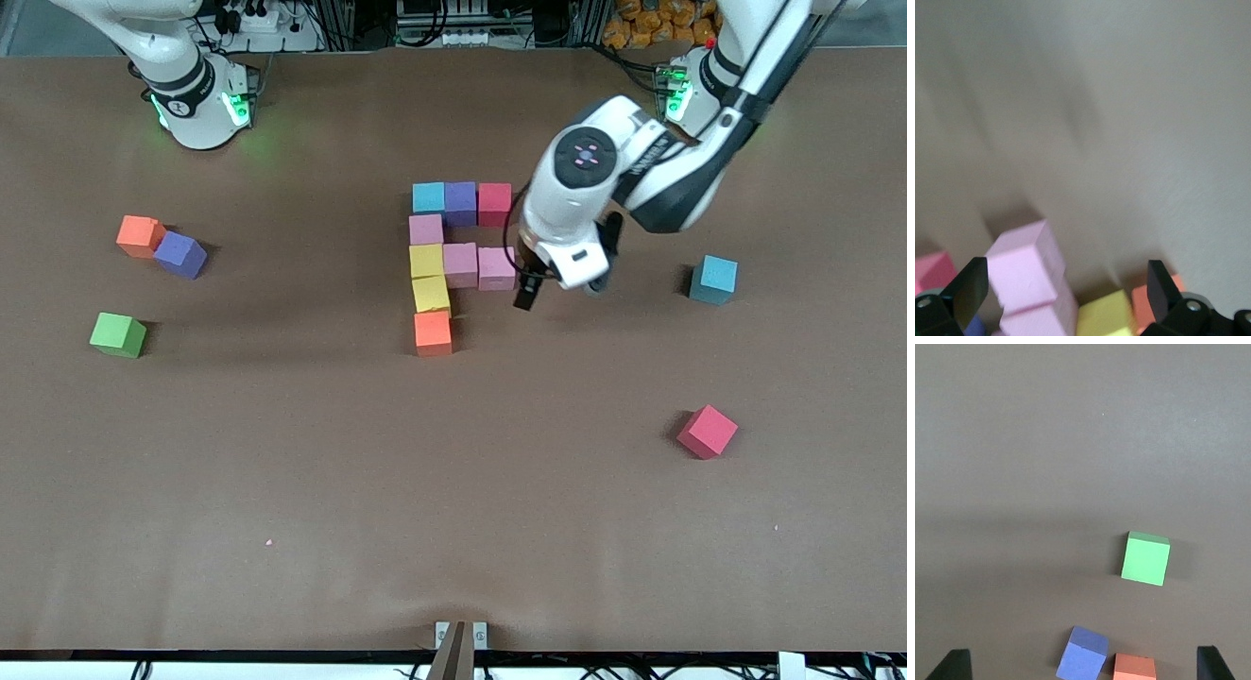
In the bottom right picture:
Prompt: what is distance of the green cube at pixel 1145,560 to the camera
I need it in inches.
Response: Depth: 21.2 in.

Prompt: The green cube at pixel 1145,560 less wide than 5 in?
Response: Yes.

